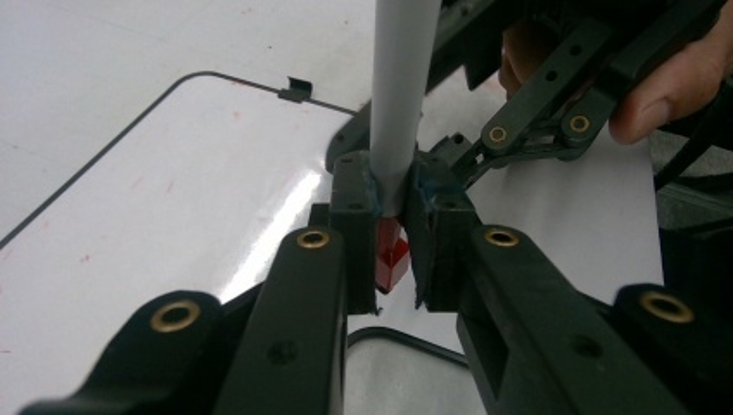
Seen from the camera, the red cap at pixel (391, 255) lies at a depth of 110 millimetres.
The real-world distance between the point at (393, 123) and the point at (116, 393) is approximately 66 millimetres.
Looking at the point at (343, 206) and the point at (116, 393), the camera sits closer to the point at (116, 393).
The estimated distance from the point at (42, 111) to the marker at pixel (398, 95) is 249 millimetres.
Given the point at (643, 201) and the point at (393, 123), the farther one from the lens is the point at (643, 201).
